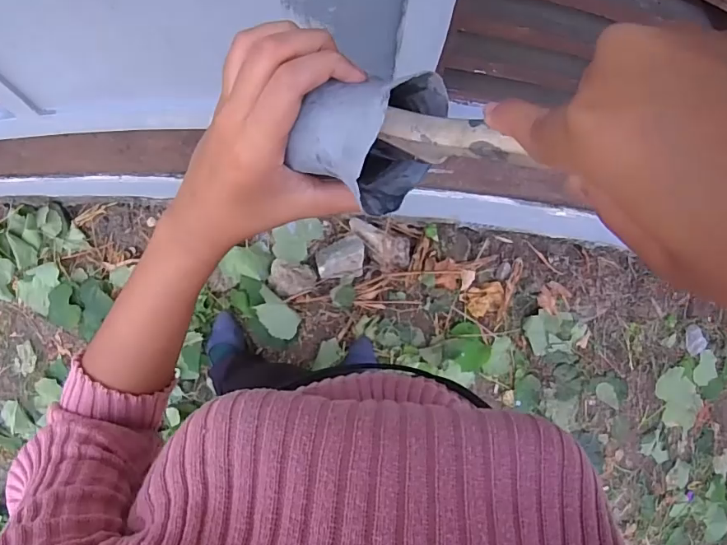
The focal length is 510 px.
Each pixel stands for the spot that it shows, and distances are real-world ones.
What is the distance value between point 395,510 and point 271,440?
6.7 cm

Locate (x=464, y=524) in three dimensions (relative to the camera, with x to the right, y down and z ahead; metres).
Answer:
(0.046, 0.101, 0.188)

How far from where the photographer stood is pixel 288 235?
126.2 cm

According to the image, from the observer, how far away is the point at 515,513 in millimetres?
195

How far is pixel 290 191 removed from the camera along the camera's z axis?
252 mm

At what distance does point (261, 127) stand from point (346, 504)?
16.4cm

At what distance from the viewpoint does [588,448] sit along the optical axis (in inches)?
52.64

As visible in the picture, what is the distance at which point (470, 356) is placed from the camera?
1.303m

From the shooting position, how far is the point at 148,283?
27.4 centimetres

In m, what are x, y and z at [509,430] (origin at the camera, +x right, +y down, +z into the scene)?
(0.076, 0.076, 0.239)

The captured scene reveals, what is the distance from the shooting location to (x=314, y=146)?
8.80 inches

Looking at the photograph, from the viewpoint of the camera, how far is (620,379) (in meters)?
1.372

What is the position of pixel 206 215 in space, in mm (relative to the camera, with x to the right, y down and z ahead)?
(-81, -30, 255)

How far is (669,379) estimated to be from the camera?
1.391 metres
